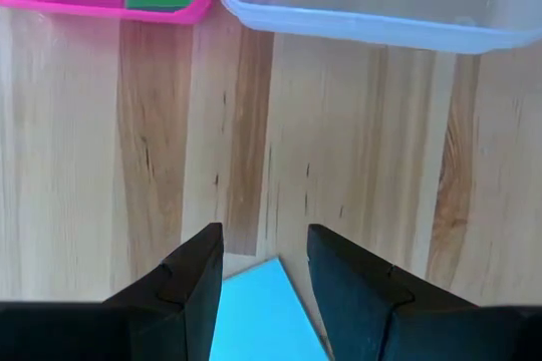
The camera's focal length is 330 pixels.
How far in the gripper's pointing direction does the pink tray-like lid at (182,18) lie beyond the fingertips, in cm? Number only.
8.1
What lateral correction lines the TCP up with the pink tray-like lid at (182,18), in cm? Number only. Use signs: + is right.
-4.0
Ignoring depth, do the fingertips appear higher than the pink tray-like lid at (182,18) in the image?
no
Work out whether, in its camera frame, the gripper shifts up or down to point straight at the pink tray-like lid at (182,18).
up
